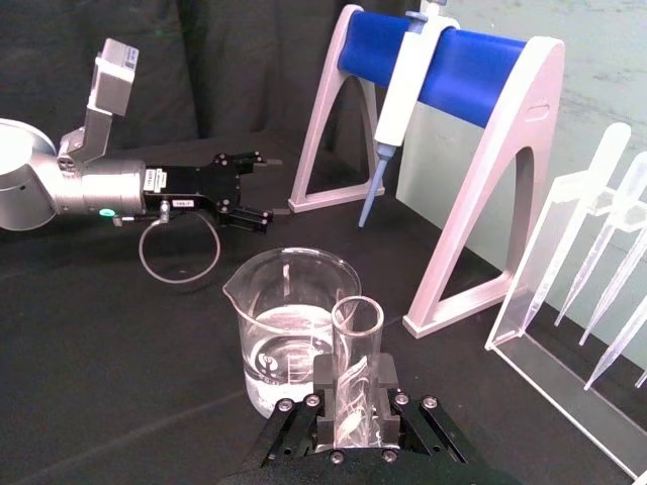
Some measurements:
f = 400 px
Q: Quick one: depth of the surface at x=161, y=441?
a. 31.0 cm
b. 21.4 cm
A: a. 31.0 cm
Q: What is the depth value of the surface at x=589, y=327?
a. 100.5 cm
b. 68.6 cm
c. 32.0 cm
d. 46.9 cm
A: c. 32.0 cm
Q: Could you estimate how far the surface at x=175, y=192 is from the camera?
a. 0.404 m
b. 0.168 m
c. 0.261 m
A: a. 0.404 m
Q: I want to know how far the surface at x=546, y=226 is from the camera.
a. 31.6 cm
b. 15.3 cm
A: a. 31.6 cm
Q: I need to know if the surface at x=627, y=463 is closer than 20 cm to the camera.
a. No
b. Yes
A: a. No
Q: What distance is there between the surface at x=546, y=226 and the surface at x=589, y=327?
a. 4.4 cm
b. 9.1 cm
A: b. 9.1 cm
